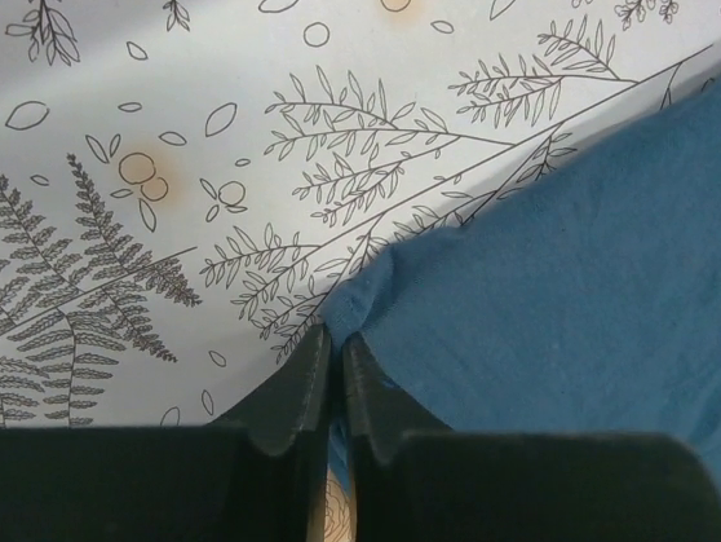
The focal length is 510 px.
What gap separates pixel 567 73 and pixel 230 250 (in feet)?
0.346

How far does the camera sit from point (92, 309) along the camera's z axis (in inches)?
5.31

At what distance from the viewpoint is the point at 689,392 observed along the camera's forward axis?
185 mm

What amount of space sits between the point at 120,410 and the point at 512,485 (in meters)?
0.142

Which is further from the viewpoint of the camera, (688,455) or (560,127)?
(560,127)

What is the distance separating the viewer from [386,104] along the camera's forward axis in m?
0.135

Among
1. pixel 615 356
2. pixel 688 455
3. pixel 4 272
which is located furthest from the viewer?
pixel 615 356

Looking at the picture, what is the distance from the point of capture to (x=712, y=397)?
188 millimetres

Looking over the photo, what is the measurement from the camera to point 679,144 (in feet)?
0.489

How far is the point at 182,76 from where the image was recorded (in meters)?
0.122

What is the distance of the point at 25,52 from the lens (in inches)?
4.46

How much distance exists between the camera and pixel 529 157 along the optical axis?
0.486 feet

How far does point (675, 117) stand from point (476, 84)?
60 mm

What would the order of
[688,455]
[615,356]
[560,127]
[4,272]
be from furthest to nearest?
[615,356] → [560,127] → [4,272] → [688,455]

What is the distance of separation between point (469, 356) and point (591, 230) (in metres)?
0.052

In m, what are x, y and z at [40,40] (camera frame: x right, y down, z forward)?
(-0.074, -0.053, 0.113)

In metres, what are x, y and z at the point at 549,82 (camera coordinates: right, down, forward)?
(0.052, -0.052, 0.142)

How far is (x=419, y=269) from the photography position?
0.483ft

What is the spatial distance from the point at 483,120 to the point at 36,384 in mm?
145

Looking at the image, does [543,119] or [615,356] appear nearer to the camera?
[543,119]

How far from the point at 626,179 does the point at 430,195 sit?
5.8 cm

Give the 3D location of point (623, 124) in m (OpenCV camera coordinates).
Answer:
(0.077, -0.043, 0.151)

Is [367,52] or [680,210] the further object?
[680,210]
